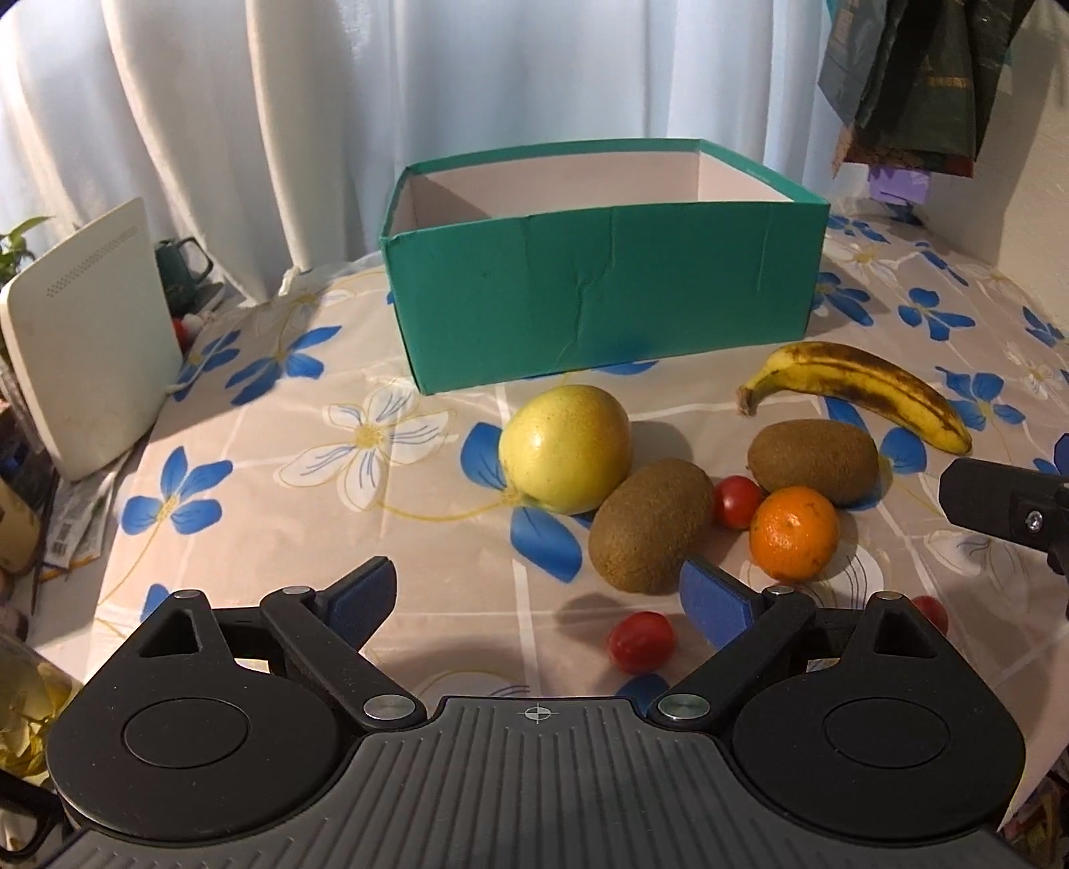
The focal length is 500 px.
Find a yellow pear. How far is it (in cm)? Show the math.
Pixel: (566, 444)
Endpoints: (523, 494), (615, 399)
Apparent span = √((615 - 523)² + (494 - 399)²) = 132 px
Physical span ≈ 6.0 cm
Distance from the camera = focal length × physical span / apparent span = 500 × 6.0 / 132 = 22.7 cm
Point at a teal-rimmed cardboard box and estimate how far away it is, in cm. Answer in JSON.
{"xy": [532, 261], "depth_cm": 26.1}
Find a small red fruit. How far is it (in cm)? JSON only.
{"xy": [643, 641], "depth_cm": 17.6}
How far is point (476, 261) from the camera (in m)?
0.256
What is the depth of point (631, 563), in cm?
19.0
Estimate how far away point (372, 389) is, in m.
0.328
